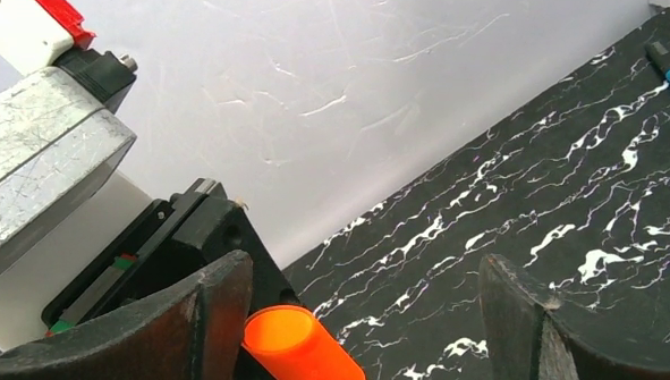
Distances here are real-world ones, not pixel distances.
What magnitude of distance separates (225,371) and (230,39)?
1.527 feet

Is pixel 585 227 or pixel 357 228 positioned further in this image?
pixel 357 228

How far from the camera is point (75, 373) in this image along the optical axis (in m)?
0.07

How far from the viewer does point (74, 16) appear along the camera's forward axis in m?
0.14

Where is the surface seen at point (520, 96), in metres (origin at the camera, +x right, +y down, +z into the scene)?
(0.253, -0.126, 0.647)

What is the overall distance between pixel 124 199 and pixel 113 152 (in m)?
0.05

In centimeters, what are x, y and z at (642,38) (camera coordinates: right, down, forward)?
(40.5, -20.1, 61.0)

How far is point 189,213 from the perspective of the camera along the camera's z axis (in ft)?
0.55

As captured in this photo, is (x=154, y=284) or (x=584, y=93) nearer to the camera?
(x=154, y=284)

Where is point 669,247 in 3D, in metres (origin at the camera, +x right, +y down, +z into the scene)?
(0.297, 0.051, 0.403)

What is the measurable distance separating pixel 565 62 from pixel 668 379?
27.10 inches

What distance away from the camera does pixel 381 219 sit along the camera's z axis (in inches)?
24.64

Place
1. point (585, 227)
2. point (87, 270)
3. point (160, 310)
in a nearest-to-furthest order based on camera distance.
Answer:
point (160, 310) → point (87, 270) → point (585, 227)

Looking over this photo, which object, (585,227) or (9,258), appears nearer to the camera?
(9,258)

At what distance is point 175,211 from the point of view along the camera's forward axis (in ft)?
0.56

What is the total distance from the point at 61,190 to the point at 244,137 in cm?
49.2

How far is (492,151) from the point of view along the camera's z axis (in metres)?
0.61

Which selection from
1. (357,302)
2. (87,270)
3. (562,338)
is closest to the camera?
(562,338)

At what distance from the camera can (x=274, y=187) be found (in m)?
0.63

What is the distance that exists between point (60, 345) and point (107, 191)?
82mm

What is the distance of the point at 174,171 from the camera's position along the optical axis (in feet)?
1.94

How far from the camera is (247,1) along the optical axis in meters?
0.52

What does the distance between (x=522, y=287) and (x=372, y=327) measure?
0.43m
